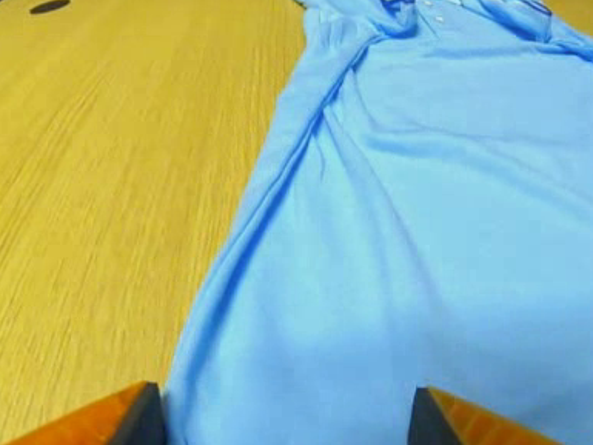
How far does the shirt located at 478,256 lie from the point of view of this shot? (Unit: inches) Reply in plain English.
By my estimate, the shirt located at 478,256 is 7.7 in from the camera.
Estimate the camera's range to the spot at pixel 211,240. (Unit: inches) Reply in plain English.
From where the picture was taken, the spot at pixel 211,240 is about 8.2 in away.
The spot at pixel 382,384 and the spot at pixel 435,179: which is further from the camera? Reply in plain English.
Of the spot at pixel 382,384 and the spot at pixel 435,179, the one with the larger depth is the spot at pixel 435,179.
Tell me the distance from the viewpoint to the spot at pixel 533,210. (Unit: inches) Reply in plain English.
The photo places the spot at pixel 533,210 at a depth of 8.4 in.
Looking at this photo, what's the depth of the spot at pixel 210,134? (Unit: inches) Reply in plain English.
The depth of the spot at pixel 210,134 is 10.5 in.
How far does the camera sit from the spot at pixel 108,39? (Unit: inches) Reply in plain English.
The camera is separated from the spot at pixel 108,39 by 15.4 in.
At what distance from the camera does the spot at pixel 245,193 appear? (Unit: inches) Reply in plain English.
The spot at pixel 245,193 appears at a camera distance of 8.9 in.
